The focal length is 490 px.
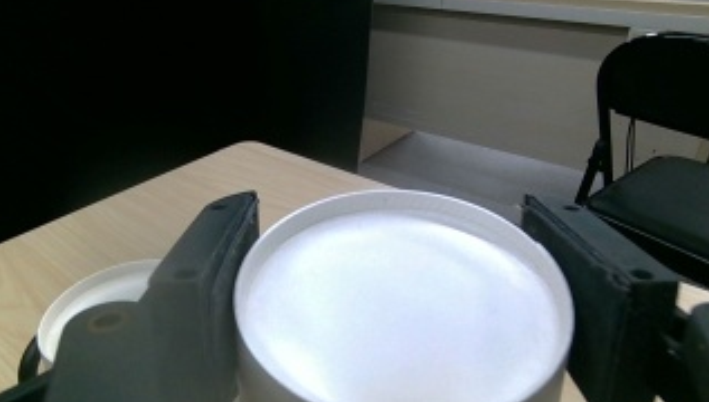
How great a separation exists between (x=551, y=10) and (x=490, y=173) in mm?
661

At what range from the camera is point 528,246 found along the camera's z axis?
8.8 cm

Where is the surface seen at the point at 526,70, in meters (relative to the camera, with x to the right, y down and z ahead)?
(0.505, -0.385, 1.432)

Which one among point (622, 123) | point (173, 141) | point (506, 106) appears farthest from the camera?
point (506, 106)

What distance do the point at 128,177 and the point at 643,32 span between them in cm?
127.8

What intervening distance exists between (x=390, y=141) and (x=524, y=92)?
0.689m

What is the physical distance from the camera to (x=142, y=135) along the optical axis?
1062mm

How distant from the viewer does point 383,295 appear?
0.082 meters

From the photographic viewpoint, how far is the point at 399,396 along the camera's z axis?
68 millimetres

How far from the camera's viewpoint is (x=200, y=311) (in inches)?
2.76

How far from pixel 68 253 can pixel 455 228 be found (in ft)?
1.497

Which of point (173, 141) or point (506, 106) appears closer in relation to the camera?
point (173, 141)

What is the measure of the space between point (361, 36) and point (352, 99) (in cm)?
18.1

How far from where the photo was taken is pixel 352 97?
1.445m

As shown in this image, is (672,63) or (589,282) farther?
(672,63)

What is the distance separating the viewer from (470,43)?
150.2cm

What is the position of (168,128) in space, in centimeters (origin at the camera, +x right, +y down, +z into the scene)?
(-42.5, -16.7, 110.2)

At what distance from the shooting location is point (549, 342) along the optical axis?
75 mm

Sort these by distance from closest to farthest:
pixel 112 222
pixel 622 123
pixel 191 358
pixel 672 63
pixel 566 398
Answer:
1. pixel 191 358
2. pixel 566 398
3. pixel 112 222
4. pixel 672 63
5. pixel 622 123

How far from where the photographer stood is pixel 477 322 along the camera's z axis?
7.8 cm

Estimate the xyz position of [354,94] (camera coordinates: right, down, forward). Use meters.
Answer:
(0.000, -0.318, 1.452)

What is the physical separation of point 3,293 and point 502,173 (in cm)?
166.9

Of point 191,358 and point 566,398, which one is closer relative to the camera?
point 191,358
